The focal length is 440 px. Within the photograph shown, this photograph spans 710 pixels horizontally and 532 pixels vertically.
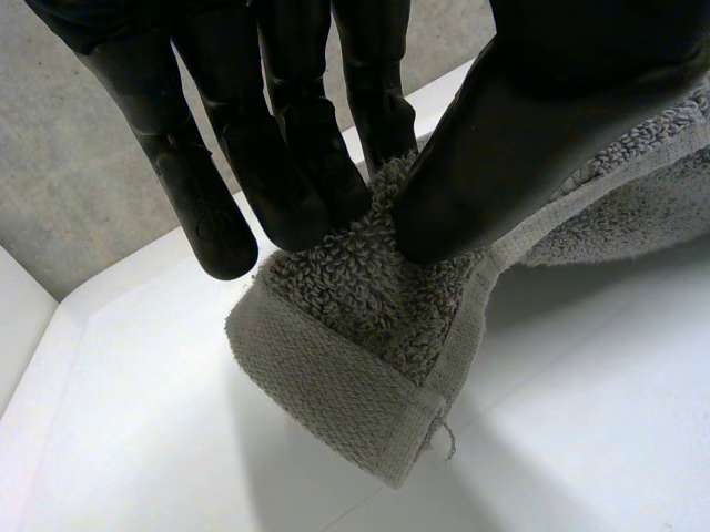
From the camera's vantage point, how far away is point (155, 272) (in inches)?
20.24

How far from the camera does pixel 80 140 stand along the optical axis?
54.3 cm

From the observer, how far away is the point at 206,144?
603 mm

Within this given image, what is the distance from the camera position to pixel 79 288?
1.921 feet

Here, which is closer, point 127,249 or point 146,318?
point 146,318

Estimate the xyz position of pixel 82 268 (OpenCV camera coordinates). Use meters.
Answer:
(-0.377, -0.001, 0.595)

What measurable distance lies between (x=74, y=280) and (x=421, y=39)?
2.018 ft

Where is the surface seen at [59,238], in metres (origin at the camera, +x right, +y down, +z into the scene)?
(-0.393, -0.041, 0.572)

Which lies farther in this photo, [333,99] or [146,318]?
[333,99]

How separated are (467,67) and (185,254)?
509mm

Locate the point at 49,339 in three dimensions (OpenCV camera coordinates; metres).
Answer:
(-0.345, 0.079, 0.485)

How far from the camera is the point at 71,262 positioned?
1.929ft

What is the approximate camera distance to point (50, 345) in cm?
47.2

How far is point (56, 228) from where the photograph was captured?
56.7 centimetres

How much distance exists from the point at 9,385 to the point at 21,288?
16.0 cm

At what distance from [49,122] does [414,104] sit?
0.472 metres

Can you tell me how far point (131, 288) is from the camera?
505 millimetres

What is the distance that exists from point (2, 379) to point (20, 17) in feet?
1.298

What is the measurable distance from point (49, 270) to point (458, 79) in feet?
2.085

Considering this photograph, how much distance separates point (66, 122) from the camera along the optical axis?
0.531 m
